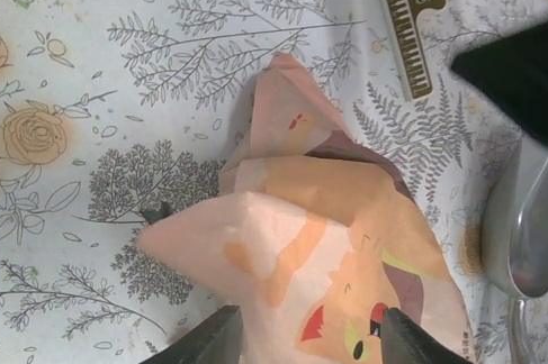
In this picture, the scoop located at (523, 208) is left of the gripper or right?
right

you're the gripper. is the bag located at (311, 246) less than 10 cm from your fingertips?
yes

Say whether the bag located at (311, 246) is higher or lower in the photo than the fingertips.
higher

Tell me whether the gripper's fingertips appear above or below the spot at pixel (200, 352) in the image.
above

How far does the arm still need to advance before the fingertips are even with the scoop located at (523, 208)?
around 0.210 m

